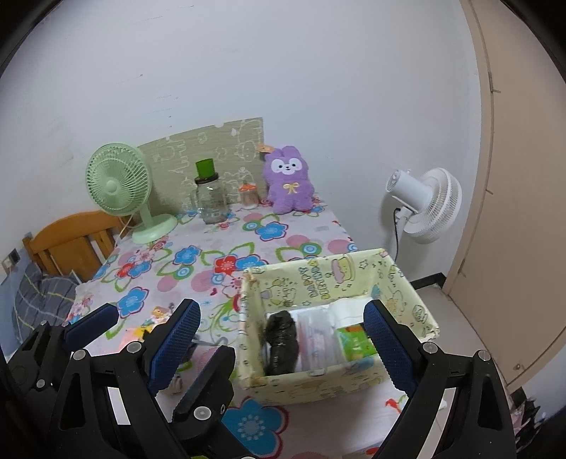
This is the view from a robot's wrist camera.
Can you see whether the point at (x=264, y=101) or the point at (x=438, y=279) is farther from the camera?
Answer: Depth comparison of the point at (x=264, y=101) and the point at (x=438, y=279): the farther is the point at (x=438, y=279).
Guess how far the point at (x=364, y=64) is from the lens.
Answer: The estimated depth of the point at (x=364, y=64) from the camera is 52.5 cm.
How far is the point at (x=240, y=352) located from the point at (x=438, y=279)?
Answer: The point at (x=240, y=352) and the point at (x=438, y=279) sit about 148.9 cm from each other.
Kindly provide the distance between the point at (x=254, y=58) and the point at (x=364, y=64).
Answer: The 3D distance between the point at (x=254, y=58) and the point at (x=364, y=64) comes to 37.3 cm.
Camera distance of the point at (x=341, y=177)?
Answer: Seen from the camera, the point at (x=341, y=177) lies at a depth of 75.0 cm.
